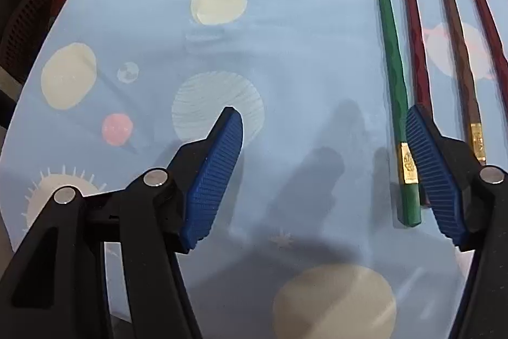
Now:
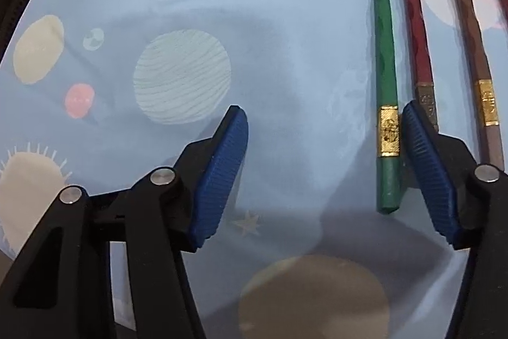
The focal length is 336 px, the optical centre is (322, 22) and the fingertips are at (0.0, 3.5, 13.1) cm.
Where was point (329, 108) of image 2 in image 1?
[348, 145]
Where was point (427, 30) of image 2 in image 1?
[429, 80]
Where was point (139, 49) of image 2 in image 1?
[175, 86]
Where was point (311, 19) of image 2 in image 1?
[332, 68]
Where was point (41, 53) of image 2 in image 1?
[72, 81]
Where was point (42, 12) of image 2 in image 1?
[69, 38]
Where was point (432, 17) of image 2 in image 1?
[434, 68]
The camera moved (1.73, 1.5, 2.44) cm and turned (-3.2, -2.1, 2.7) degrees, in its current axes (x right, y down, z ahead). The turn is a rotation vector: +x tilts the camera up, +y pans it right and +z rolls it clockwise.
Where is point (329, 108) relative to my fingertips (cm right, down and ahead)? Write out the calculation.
In image 1: (348, 145)
Lens distortion: small
Without the rotation = (348, 145) rotated by (3.2, 2.1, -2.7) degrees = (365, 123)
Shift in x = 365 - 329 = 36 px
Pixels from centre = 365 - 322 = 43 px
Depth = (focal length * move right - pixels from centre * move ahead) / shift = (336 * 1.73 - 43 * 2.44) / 36 = (581.28 - 104.92) / 36 = 476.36 / 36 = 13.2 cm
Right of the camera = (x - centre x) * depth / focal length = (329 - 322) * 13.2 / 336 = 0.3 cm
Down from the camera = (y - centre y) * depth / focal length = (108 - 22) * 13.2 / 336 = 3.4 cm
Offset = (right, down, depth) - fingertips = (0.3, 3.4, 13.2) - (0.0, 3.5, 13.1) = (0.3, -0.1, 0.1) cm
Between the fingers? yes
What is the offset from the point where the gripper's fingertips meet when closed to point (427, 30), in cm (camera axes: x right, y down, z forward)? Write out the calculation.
In image 1: (429, 80)
Lens distortion: too large to triangulate
Depth ~ 14.5 cm
Right of the camera ~ 4.7 cm
Down from the camera ~ 0.4 cm
Offset = (right, down, depth) - fingertips = (4.7, 0.4, 14.5) - (0.0, 3.5, 13.1) = (4.7, -3.1, 1.4) cm
Between the fingers? no
